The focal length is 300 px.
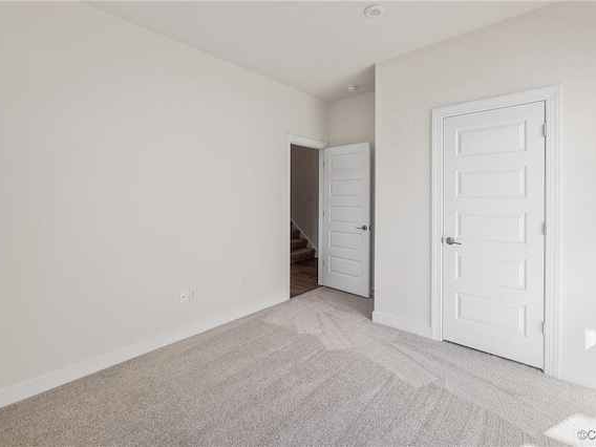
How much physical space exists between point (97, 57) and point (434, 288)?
3.42m

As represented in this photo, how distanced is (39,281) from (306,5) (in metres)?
2.75

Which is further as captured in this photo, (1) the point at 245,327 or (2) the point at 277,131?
(2) the point at 277,131

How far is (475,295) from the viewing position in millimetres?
2585

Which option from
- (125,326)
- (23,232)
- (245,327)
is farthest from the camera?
(245,327)

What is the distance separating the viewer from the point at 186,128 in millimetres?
2908

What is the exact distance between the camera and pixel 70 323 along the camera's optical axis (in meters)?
2.29

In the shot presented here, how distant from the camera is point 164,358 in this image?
2565 mm

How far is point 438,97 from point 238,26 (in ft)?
6.12

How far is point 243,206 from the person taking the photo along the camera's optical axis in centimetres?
346

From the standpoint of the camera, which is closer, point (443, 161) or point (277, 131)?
point (443, 161)

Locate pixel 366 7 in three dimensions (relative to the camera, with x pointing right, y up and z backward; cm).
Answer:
(53, 163, -227)

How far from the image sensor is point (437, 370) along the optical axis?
229cm

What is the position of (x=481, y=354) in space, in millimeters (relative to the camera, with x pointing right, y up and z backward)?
(1566, -1114, -2532)

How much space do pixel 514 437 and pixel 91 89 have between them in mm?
3590

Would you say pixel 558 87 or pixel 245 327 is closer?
pixel 558 87

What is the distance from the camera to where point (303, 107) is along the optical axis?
4.12 meters

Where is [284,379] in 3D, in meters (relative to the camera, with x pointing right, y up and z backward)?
(-0.09, -1.14, -2.22)

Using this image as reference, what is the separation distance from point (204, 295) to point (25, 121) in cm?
196

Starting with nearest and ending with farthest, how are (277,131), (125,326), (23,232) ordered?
(23,232) < (125,326) < (277,131)

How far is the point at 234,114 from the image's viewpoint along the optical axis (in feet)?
10.9

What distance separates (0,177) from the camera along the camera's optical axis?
6.47 ft

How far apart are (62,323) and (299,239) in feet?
16.2
